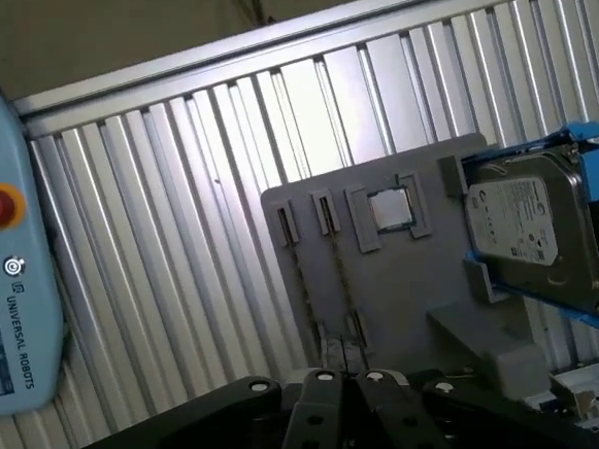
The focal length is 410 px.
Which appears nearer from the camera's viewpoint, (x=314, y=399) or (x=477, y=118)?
(x=314, y=399)

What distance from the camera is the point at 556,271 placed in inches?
9.83

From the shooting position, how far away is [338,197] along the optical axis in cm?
35.8

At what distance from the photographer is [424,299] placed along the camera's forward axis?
36.3 cm

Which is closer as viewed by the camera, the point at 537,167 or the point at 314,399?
the point at 314,399

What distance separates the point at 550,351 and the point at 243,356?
0.290m

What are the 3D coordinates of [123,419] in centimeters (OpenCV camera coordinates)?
(-16.5, 18.3, 37.8)

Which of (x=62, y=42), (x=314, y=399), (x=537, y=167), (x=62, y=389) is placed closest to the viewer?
(x=314, y=399)

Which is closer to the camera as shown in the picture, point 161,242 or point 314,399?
point 314,399

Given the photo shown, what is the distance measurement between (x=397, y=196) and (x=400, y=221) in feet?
0.074

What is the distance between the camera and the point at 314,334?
0.358m

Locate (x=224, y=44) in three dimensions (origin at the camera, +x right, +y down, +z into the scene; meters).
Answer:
(-0.065, -0.155, 0.356)

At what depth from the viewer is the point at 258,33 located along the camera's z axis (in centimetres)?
35.6

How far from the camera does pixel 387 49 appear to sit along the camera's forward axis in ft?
1.180

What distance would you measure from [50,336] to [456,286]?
0.354m

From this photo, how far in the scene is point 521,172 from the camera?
258 millimetres

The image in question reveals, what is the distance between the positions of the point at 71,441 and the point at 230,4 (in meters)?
1.075

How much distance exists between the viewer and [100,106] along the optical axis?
36.1 cm

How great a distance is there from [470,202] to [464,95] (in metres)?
0.102

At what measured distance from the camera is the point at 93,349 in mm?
374

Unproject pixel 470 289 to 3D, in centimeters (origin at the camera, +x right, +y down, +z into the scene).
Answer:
(15.5, 5.9, 36.2)

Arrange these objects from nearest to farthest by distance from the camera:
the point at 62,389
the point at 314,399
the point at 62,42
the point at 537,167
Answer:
1. the point at 314,399
2. the point at 537,167
3. the point at 62,389
4. the point at 62,42

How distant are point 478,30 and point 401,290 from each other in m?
0.242
